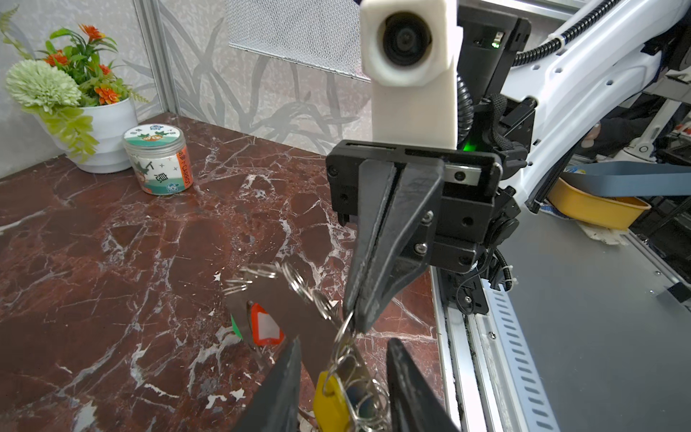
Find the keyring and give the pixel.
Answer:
(343, 331)

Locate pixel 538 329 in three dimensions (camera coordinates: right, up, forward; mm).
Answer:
(292, -161, 364)

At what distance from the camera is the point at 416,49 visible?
104mm

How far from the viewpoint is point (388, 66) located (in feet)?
0.367

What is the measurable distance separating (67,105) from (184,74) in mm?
396

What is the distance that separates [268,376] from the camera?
7.4 centimetres

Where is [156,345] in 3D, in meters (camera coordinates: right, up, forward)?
(-0.202, -0.131, 0.261)

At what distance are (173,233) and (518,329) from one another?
1.760ft

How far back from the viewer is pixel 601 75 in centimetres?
26.4

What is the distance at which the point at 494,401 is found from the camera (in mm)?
282

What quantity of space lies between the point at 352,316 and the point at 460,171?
9.7cm

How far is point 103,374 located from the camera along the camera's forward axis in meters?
0.235

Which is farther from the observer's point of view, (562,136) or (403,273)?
(562,136)

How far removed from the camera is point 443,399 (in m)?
0.276

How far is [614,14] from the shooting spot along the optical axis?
0.228m

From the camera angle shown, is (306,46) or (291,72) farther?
(291,72)

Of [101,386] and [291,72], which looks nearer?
[101,386]

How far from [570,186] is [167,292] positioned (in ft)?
2.723

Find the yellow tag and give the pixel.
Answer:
[331,406]
